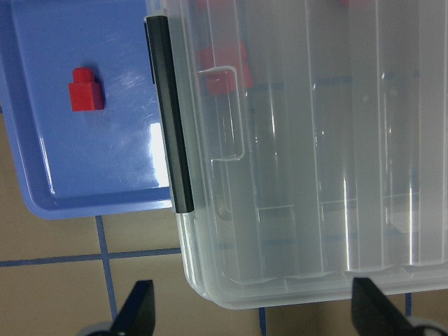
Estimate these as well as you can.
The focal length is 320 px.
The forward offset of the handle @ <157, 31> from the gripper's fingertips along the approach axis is 13cm.
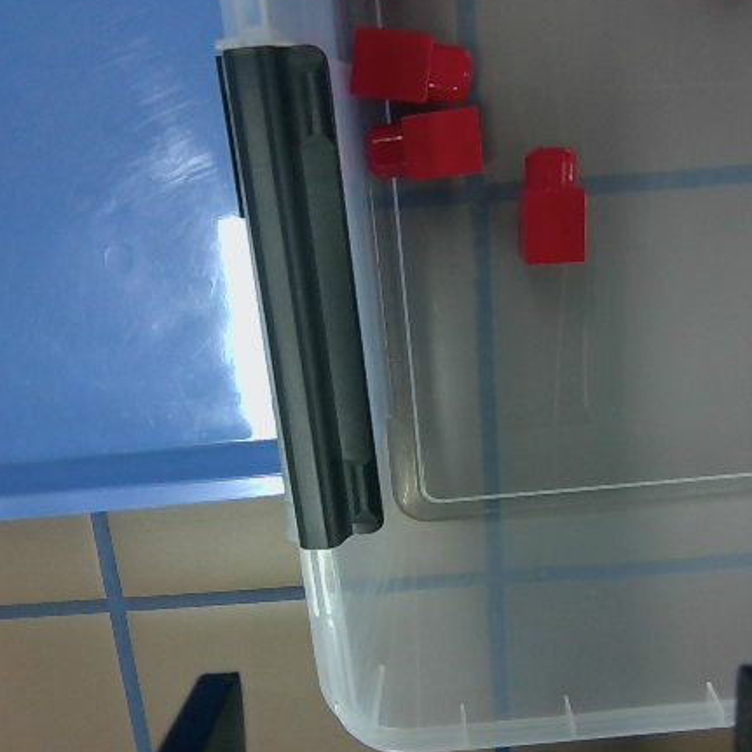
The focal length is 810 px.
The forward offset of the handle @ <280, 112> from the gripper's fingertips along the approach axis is 12cm.
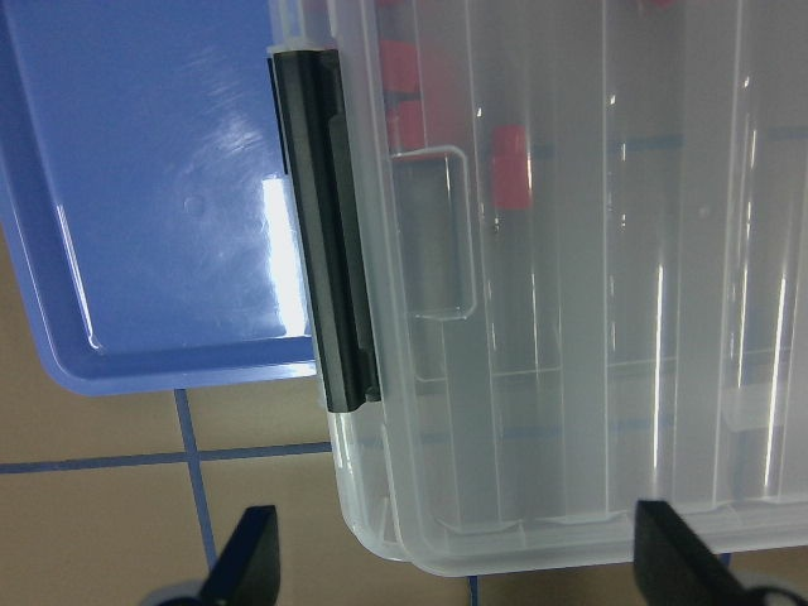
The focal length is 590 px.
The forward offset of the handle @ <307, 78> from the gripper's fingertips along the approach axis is 11cm.
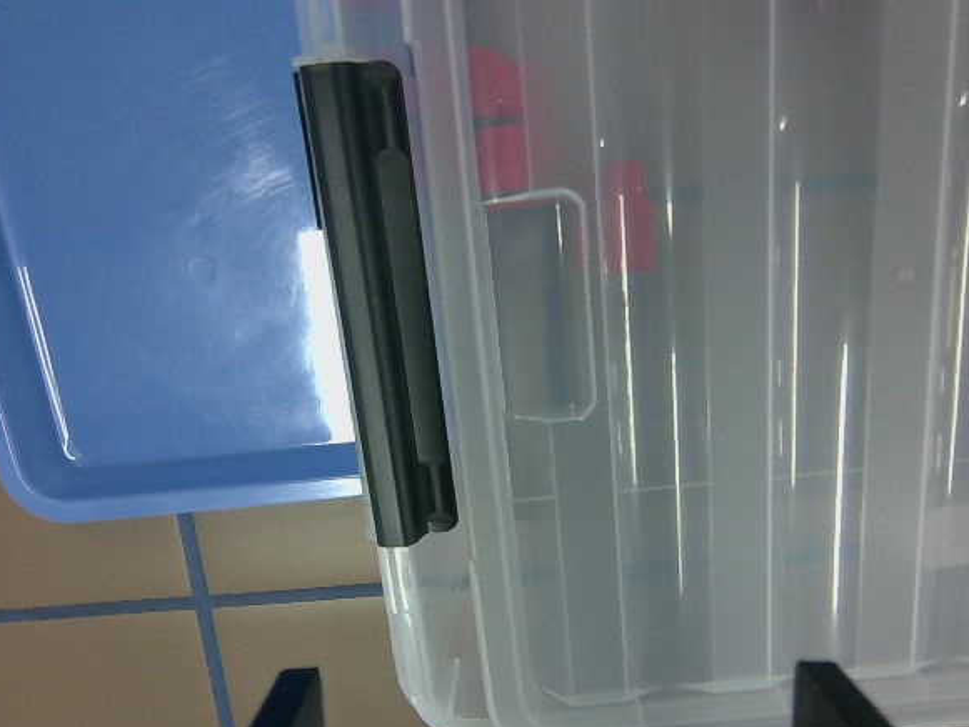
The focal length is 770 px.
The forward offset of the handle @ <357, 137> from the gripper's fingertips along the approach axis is 11cm.
